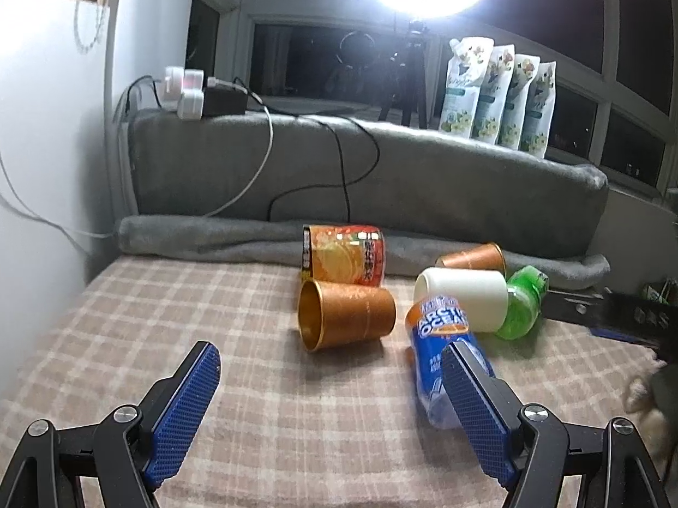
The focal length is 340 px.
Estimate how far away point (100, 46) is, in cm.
34.0
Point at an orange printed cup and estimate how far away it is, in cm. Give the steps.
Location: (338, 253)
Endpoints: (303, 252), (384, 257)
Size in the image = sqrt((384 - 303)^2 + (257 - 252)^2) = 81 px
Real size ≈ 9.2 cm
Distance from the camera = focal length * real size / size in the image = 340 * 9.2 / 81 = 38.6 cm
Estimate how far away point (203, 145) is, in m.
0.44
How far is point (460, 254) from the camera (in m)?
0.42
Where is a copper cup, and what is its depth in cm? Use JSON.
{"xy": [335, 315], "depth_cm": 30.0}
